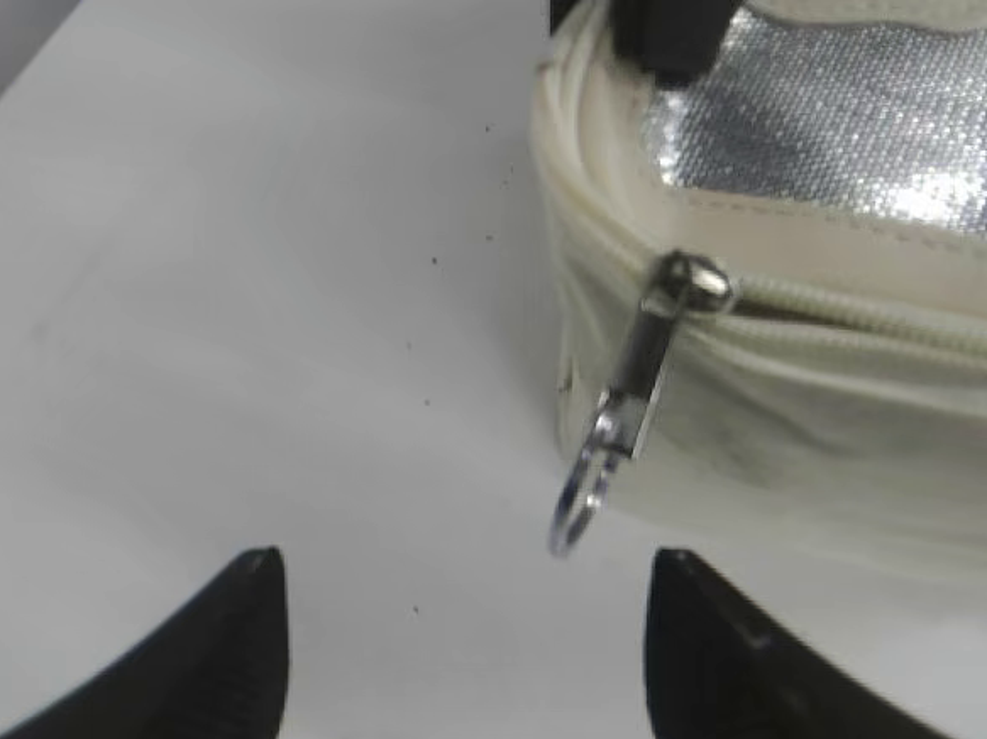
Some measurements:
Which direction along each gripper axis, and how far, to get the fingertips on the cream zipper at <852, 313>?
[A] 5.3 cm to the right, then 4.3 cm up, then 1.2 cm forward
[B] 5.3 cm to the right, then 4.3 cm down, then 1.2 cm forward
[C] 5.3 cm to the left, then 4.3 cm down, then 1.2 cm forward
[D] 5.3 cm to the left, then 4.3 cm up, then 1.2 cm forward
A
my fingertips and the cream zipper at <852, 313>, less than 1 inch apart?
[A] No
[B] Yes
A
